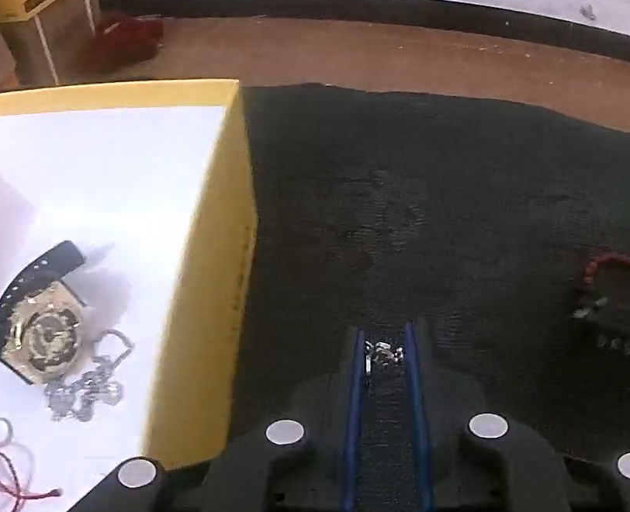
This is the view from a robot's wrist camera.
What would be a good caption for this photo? A gripper reaches for a small shiny trinket next to a box of jewelry.
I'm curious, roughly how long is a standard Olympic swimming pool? An Olympic swimming pool is 50 meters long.
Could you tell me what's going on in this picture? A dark gripper with blue-edged fingers is positioned around a small shiny piece on a black cloth, beside an open yellow-rimmed box with a white interior that holds a watch and some jewelry.
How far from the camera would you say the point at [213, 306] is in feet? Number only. 0.7
